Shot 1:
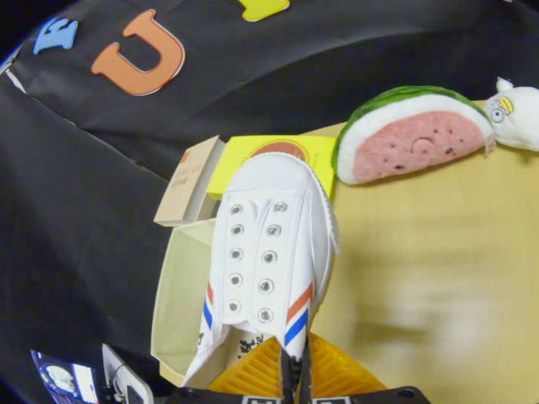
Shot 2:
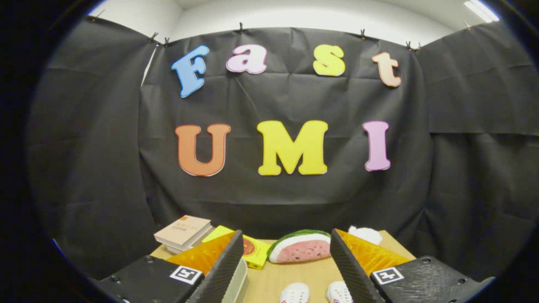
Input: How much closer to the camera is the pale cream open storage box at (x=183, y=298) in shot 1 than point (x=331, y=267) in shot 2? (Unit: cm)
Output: 14.9 centimeters.
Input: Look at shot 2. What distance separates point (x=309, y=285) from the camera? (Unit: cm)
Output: 44.7 centimeters.
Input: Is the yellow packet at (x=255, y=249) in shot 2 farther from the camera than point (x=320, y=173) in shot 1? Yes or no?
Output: Yes.
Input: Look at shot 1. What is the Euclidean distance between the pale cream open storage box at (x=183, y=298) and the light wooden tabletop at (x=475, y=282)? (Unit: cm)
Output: 49.3 centimeters.
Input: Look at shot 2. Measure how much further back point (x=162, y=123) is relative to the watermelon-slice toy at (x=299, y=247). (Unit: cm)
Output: 29.3 centimeters.
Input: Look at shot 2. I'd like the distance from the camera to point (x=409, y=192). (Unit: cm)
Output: 83.3 centimeters.
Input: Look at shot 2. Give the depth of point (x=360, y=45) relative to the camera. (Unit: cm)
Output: 81.7 centimeters.
